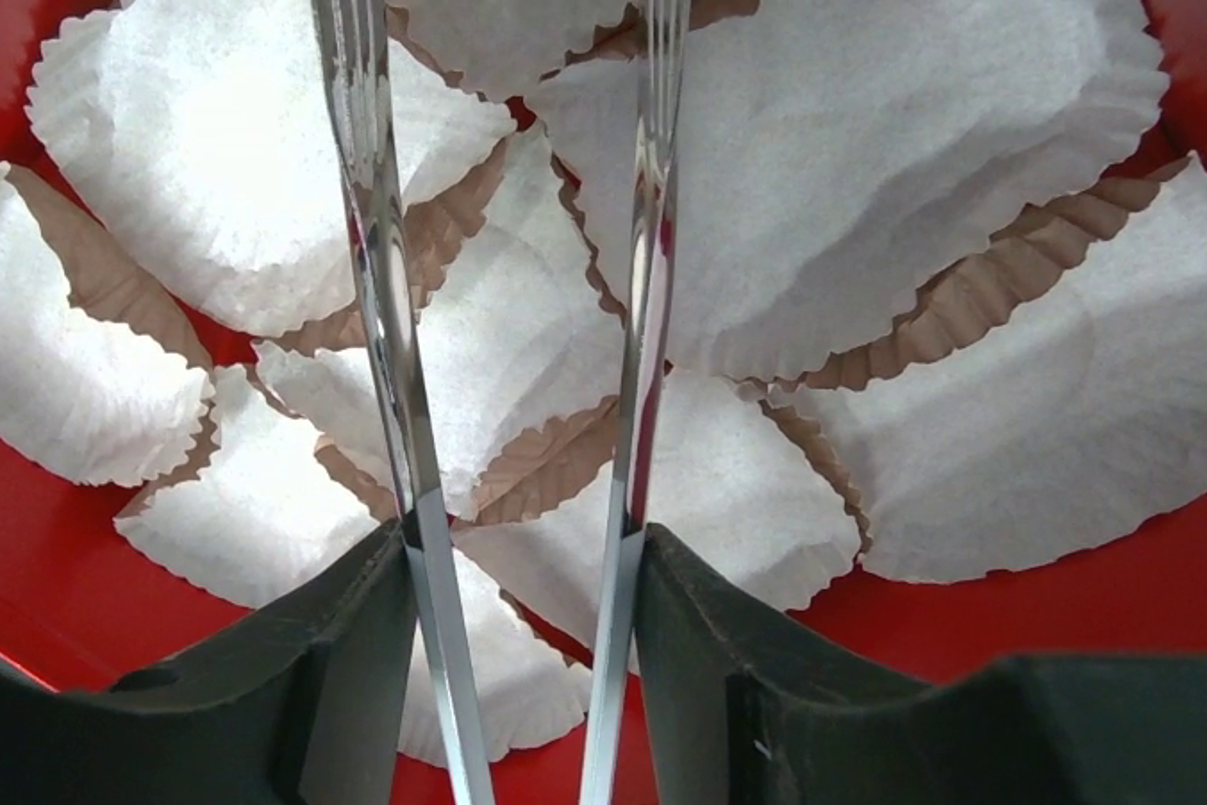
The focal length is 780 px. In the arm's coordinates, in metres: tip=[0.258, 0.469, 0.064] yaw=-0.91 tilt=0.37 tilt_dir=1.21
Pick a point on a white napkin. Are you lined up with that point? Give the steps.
White napkin: at (1032, 441)
Going straight down, the gripper lands at: (549, 452)
Gap right in the picture ≈ 0.102 m
Gap up in the picture ≈ 0.008 m
Picture right, in the arm's axes = (cos(yaw), sin(yaw)) = (cos(-0.91), sin(-0.91)) = (0.614, -0.790)
Picture up, in the arm's axes = (-sin(yaw), cos(yaw)) = (0.790, 0.614)
Move = gap right × picture right + gap up × picture up = 0.102 × (0.614, -0.790) + 0.008 × (0.790, 0.614) = (0.069, -0.076) m
Target = tip + move = (0.258, 0.469) + (0.069, -0.076) = (0.327, 0.393) m
Distance to move = √(0.069² + (-0.076)²) = 0.103 m
Lined up (within 0.02 m)? 0.103 ≥ 0.02, so no
